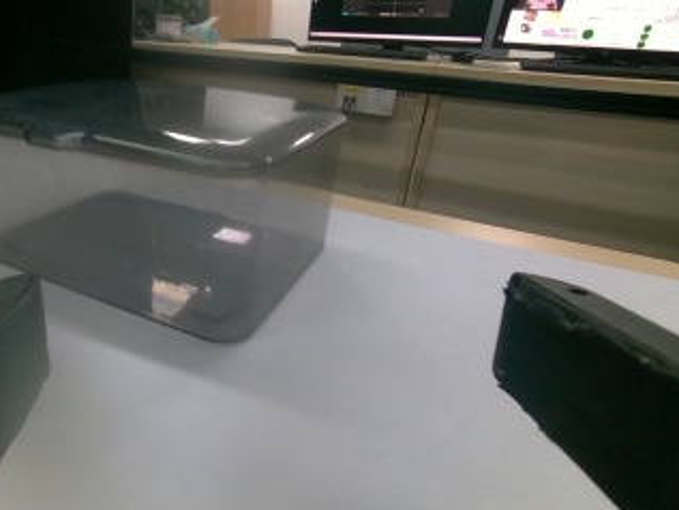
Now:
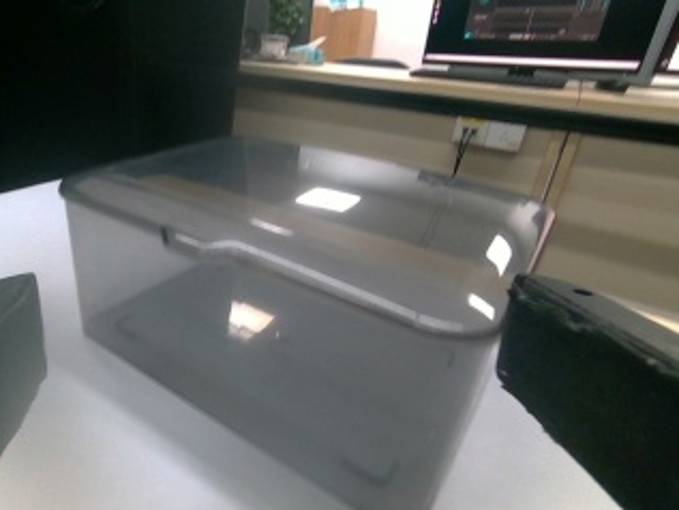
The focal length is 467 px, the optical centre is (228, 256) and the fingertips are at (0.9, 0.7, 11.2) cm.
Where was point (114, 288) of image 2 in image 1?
[0, 212]
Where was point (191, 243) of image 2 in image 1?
[49, 139]
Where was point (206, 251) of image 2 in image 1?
[62, 143]
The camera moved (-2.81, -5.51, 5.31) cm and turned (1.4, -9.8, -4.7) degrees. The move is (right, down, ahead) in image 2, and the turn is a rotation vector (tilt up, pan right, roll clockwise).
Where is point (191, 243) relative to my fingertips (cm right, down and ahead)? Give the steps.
Same point in image 1: (49, 139)
Lens distortion: small
Corrected for the turn = (49, 139) rotated by (-1.4, 9.8, 4.7) degrees = (145, 146)
Shift in y = 146 - 243 = -97 px
Pixels from centre = 146 - 256 = -110 px
Depth = (focal length · move down - pixels from centre · move ahead) / shift = (467 · (-5.51) - (-110) · 5.31) / (-97) = (-2573.17 - (-584.1)) / (-97) = -1989.07 / (-97) = 20.5 cm
Right of the camera = (x - centre x) · depth / focal length = (191 - 228) · 20.5 / 467 = -1.6 cm
Down from the camera = (y - centre y) · depth / focal length = (243 - 256) · 20.5 / 467 = -0.6 cm
From the fingertips = (right, down, depth) - fingertips = (-1.6, -0.6, 20.5) - (0.9, 0.7, 11.2) = (-2.5, -1.3, 9.3) cm
Between the fingers? no
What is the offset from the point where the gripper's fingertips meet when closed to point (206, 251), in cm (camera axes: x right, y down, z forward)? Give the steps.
Same point in image 1: (62, 143)
Lens distortion: small
Corrected for the turn = (62, 143) rotated by (-1.4, 9.8, 4.7) degrees = (157, 150)
Shift in y = 150 - 251 = -101 px
Pixels from centre = 150 - 256 = -106 px
Depth = (focal length · move down - pixels from centre · move ahead) / shift = (467 · (-5.51) - (-106) · 5.31) / (-101) = (-2573.17 - (-562.86)) / (-101) = -2010.31 / (-101) = 19.9 cm
Right of the camera = (x - centre x) · depth / focal length = (206 - 228) · 19.9 / 467 = -0.9 cm
Down from the camera = (y - centre y) · depth / focal length = (251 - 256) · 19.9 / 467 = -0.2 cm
From the fingertips = (right, down, depth) - fingertips = (-0.9, -0.2, 19.9) - (0.9, 0.7, 11.2) = (-1.8, -0.9, 8.7) cm
Between the fingers? no
